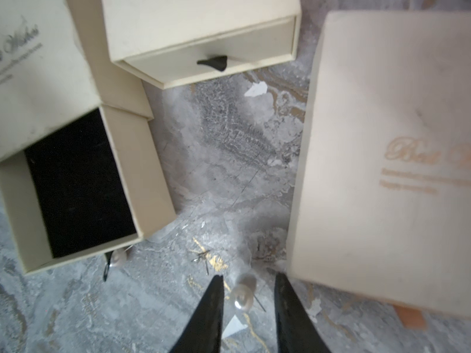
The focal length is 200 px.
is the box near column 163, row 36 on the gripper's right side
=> nope
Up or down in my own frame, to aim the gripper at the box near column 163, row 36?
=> up
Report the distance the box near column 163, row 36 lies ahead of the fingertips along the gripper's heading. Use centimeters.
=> 3.1
